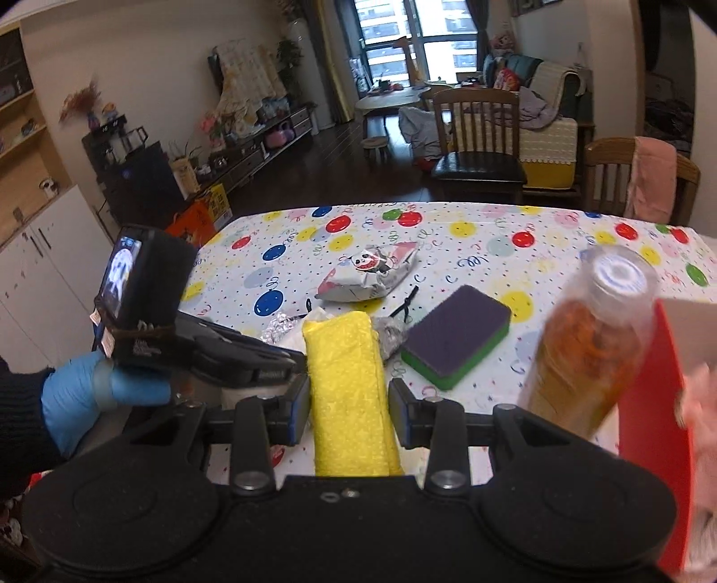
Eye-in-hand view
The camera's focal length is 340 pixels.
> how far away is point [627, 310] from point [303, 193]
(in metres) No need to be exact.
Close to 2.71 m.
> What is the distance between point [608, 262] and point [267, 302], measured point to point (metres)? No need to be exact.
Estimated: 0.40 m.
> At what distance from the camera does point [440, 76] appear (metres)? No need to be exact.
The depth is 3.57 m.
